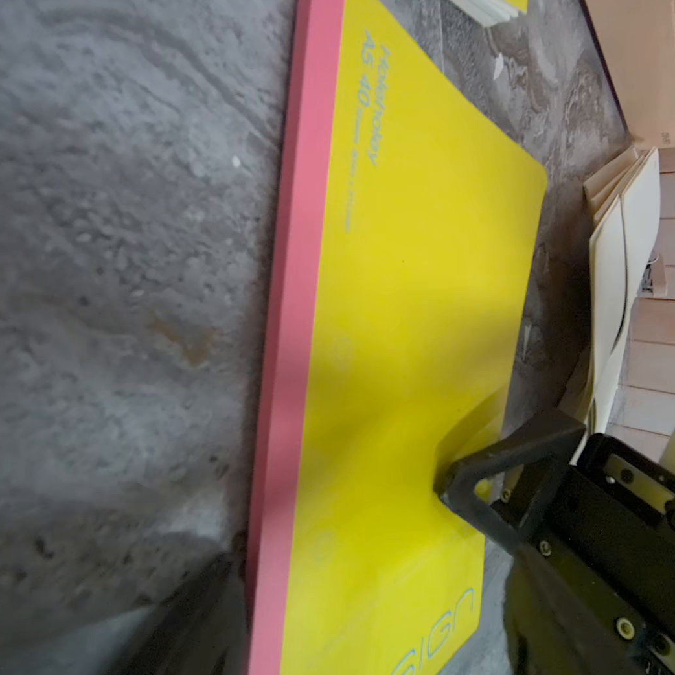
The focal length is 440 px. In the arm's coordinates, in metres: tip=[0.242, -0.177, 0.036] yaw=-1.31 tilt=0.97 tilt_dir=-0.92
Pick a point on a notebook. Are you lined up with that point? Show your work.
Notebook: pixel (409, 191)
Going straight down, the gripper lands at: (303, 528)
Offset right in the image ≈ 0.043 m
Offset up in the image ≈ 0.081 m
Image right, in the arm's axes = (cos(yaw), sin(yaw)) = (cos(-1.31), sin(-1.31)) = (0.258, -0.966)
Image up, in the arm's axes = (-sin(yaw), cos(yaw)) = (0.966, 0.258)
Move = offset right × image right + offset up × image up = 0.043 × (0.258, -0.966) + 0.081 × (0.966, 0.258) = (0.089, -0.021) m
Target = tip + move = (0.242, -0.177) + (0.089, -0.021) = (0.331, -0.198) m
Length of the move = √(0.089² + (-0.021)²) = 0.091 m
Lined up (within 0.02 m)? 0.091 ≥ 0.02, so no
